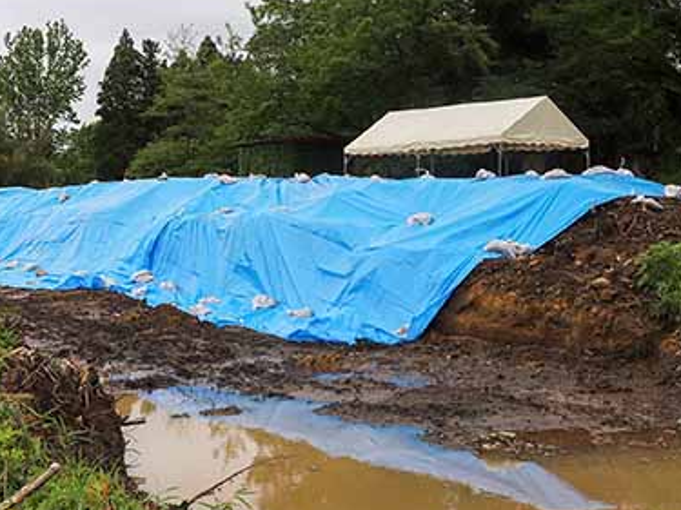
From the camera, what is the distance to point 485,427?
5016 millimetres

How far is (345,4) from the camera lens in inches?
810

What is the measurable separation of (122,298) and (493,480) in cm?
631

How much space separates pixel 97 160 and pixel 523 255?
85.1ft

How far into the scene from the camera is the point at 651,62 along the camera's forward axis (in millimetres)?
21523

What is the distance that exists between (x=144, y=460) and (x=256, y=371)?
193cm

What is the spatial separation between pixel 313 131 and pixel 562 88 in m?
6.31

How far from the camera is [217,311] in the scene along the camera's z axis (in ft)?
27.7

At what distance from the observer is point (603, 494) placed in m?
4.10

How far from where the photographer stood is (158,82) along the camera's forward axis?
31.1 metres

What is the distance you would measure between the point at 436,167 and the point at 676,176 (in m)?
6.60

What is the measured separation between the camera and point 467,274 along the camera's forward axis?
7399 mm

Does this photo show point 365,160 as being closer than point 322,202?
No

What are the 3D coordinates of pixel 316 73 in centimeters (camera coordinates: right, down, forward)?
(-62, -454, 2131)

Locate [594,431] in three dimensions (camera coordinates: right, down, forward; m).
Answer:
(1.43, 1.00, 4.98)

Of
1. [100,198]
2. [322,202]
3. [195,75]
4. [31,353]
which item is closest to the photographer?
[31,353]

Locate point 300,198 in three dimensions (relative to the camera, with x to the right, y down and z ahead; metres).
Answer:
(-0.48, -0.66, 9.94)

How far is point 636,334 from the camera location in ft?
20.9

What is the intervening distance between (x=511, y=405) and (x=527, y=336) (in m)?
1.51

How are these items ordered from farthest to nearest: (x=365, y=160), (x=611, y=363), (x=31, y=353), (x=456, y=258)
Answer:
(x=365, y=160) > (x=456, y=258) > (x=611, y=363) > (x=31, y=353)

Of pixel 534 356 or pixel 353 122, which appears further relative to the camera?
pixel 353 122

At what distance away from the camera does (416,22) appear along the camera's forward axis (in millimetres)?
20548

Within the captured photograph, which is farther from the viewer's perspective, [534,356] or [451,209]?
[451,209]
